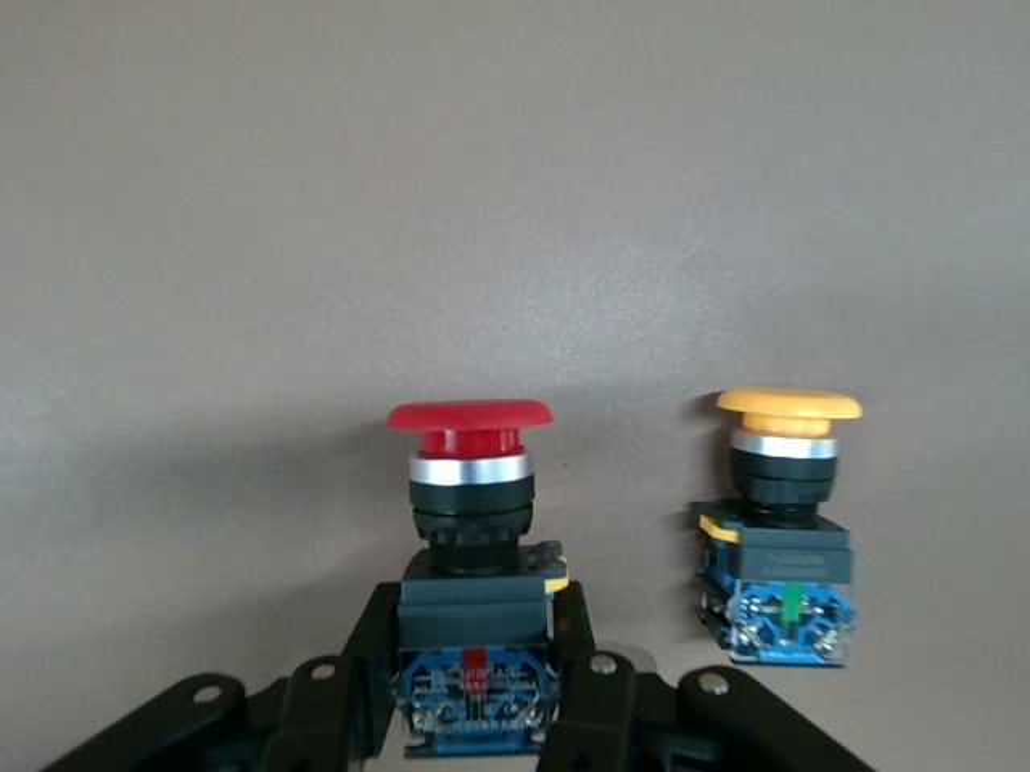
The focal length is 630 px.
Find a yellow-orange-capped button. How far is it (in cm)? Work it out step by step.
Position in the image: (774, 410)
Edges: (741, 412), (861, 412)
Apparent size = 861 - 741 = 120 px
Real size ≈ 3.1 cm
Distance from the camera = focal length · real size / apparent size = 630 · 3.1 / 120 = 16.3 cm
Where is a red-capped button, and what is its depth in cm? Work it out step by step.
Position in the image: (473, 427)
Edges: (468, 400), (470, 458)
Apparent size = √((470 - 468)² + (458 - 400)²) = 58 px
Real size ≈ 1.3 cm
Distance from the camera = focal length · real size / apparent size = 630 · 1.3 / 58 = 14.1 cm
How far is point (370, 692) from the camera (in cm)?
12.2
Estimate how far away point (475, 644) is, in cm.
13.3
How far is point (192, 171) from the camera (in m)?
0.188
